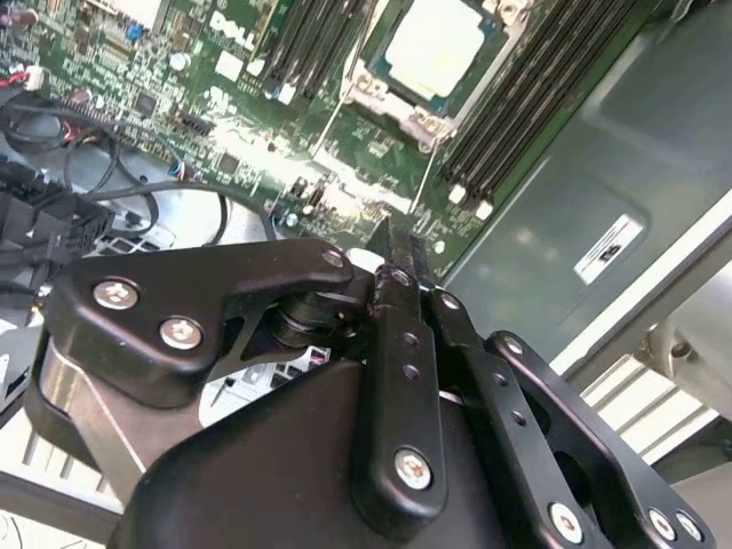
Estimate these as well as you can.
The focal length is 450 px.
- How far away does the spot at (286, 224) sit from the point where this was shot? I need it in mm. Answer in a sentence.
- In this image, the depth of the spot at (286, 224) is roughly 310 millimeters.
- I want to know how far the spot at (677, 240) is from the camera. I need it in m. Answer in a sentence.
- The spot at (677, 240) appears at a camera distance of 0.144 meters.
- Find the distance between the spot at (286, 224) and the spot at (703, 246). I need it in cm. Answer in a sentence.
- A straight line from the spot at (286, 224) to the spot at (703, 246) would be 23.3 centimeters long.
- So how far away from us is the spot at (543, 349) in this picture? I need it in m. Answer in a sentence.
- Along the camera's viewing axis, the spot at (543, 349) is 0.183 meters out.
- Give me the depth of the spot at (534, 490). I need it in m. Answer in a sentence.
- From the lens, the spot at (534, 490) is about 0.068 meters away.
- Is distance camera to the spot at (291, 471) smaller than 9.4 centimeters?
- yes
